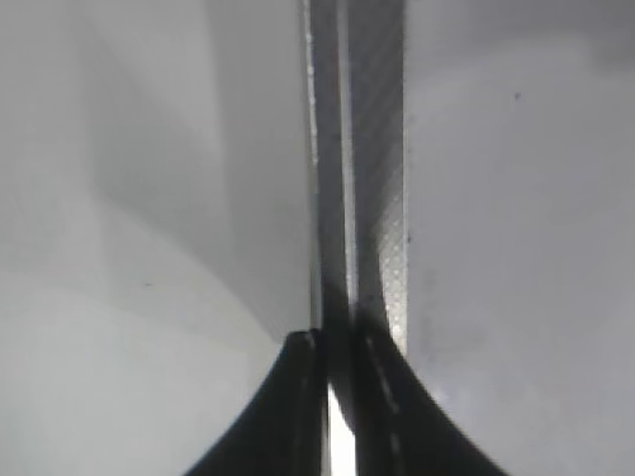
[request] At what distance from the camera does pixel x=13, y=25 appear? (Unit: inches) Roughly is fine.
[reply] 4
[request] Can you tell how far the grey frame strip at x=361, y=120 is from the camera? (Unit: inches) Roughly is fine.
[reply] 4
[request] Need depth of pixel x=603, y=167 from the camera. (Unit: inches) Roughly is fine.
[reply] 5
[request] What distance separates pixel x=478, y=320 from the grey frame strip at x=361, y=120? (Unit: inches) Roughly is fine.
[reply] 2
[request] I need the depth offset of pixel x=17, y=419 relative to pixel x=361, y=410, please. (Unit: inches) Roughly is fine.
[reply] 1
[request] What is the distance between the camera and pixel x=478, y=320? (Unit: inches) Roughly is fine.
[reply] 5
[request] Find the depth of pixel x=559, y=67. (Unit: inches) Roughly is fine.
[reply] 4
[request] Pixel x=603, y=167 to pixel x=17, y=419, how far? (Unit: inches) Roughly is fine.
[reply] 5
